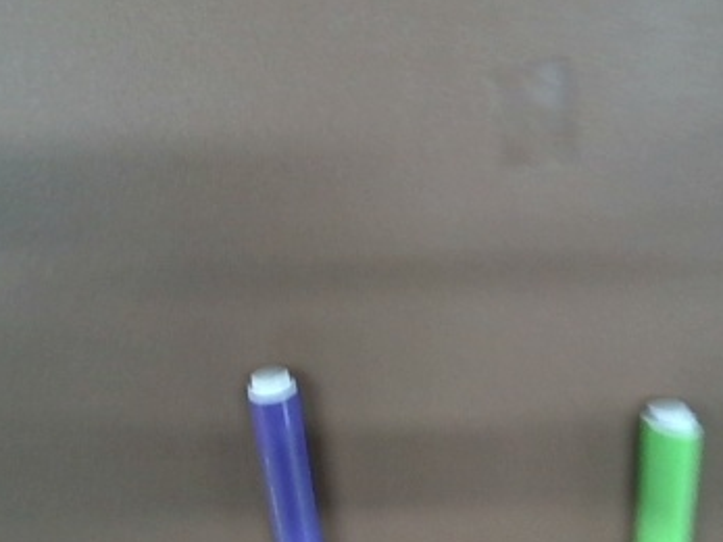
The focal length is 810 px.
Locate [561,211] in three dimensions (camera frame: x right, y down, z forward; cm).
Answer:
(5.9, -1.7, 24.0)

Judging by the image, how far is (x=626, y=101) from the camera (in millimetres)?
232

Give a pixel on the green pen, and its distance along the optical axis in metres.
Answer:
(663, 530), 0.251 metres

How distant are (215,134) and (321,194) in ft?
0.117

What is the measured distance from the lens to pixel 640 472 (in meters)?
0.254

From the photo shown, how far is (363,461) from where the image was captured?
0.850 feet

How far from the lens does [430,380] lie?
252 millimetres

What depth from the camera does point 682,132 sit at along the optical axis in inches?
9.18

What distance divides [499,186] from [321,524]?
124mm

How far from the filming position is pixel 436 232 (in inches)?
9.57

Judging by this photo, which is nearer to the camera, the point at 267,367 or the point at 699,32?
the point at 699,32

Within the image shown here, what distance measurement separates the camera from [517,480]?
257 millimetres

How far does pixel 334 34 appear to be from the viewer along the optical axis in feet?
0.766

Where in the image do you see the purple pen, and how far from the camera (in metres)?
(296,540), 0.260 metres

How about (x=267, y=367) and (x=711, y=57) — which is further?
(x=267, y=367)

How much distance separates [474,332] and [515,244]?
3.0 centimetres

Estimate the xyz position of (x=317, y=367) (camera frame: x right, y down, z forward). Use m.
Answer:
(-0.014, 0.031, 0.254)

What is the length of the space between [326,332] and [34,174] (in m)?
0.101

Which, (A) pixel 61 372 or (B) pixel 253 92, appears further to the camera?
(A) pixel 61 372
